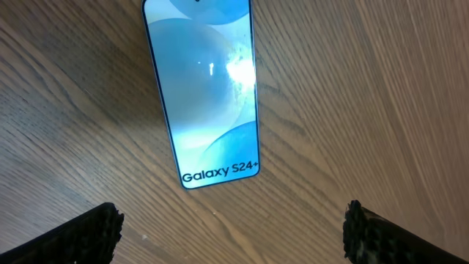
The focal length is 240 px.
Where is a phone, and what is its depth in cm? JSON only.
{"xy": [199, 29], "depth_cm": 16.8}
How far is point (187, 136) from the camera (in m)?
0.197
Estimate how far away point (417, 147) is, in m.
0.278
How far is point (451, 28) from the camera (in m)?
0.226
